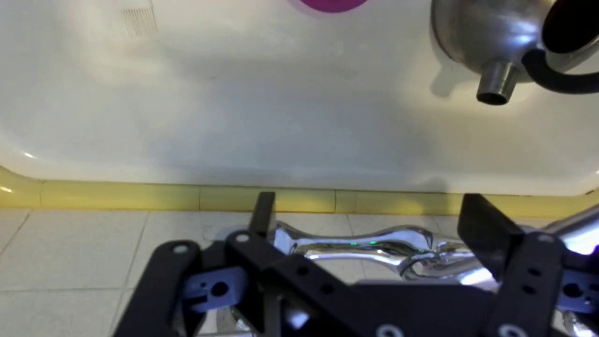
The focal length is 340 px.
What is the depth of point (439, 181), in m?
0.43
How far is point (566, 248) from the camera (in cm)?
11.2
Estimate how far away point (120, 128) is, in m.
0.38
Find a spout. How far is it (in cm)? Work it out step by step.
Location: (500, 71)
Edge pixels: (493, 104), (502, 61)
Size in the image = √((502 − 493)² + (104 − 61)²) = 44 px
Physical size ≈ 4.7 cm
Depth = focal length × physical size / size in the image = 340 × 4.7 / 44 = 36.3 cm
